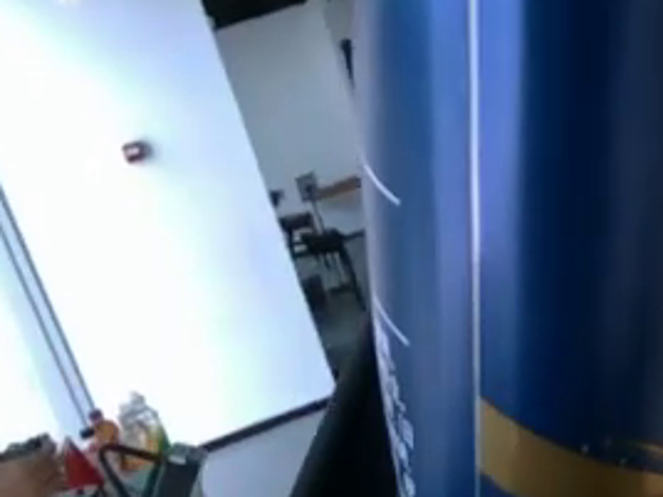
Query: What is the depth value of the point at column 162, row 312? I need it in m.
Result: 3.283 m.
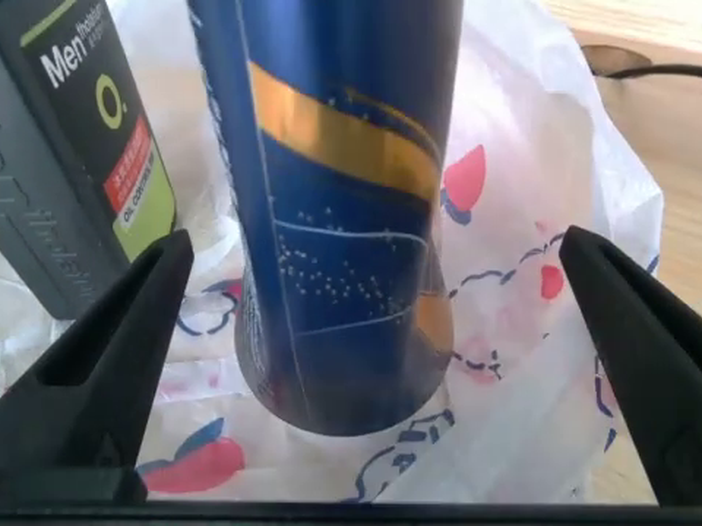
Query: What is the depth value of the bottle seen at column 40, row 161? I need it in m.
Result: 0.119 m.
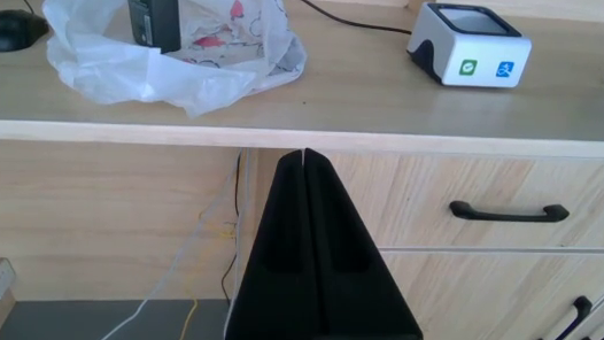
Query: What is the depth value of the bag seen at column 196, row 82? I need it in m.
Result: 0.249 m.
